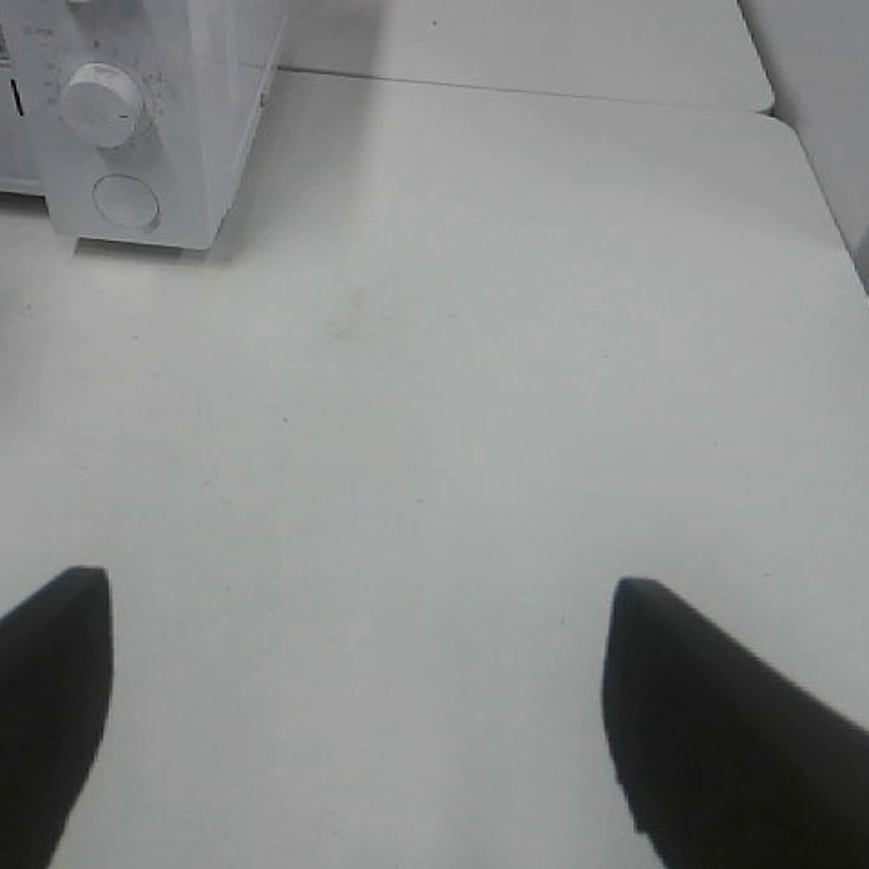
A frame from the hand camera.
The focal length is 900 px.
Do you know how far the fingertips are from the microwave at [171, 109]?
The distance from the fingertips to the microwave at [171, 109] is 397 millimetres.

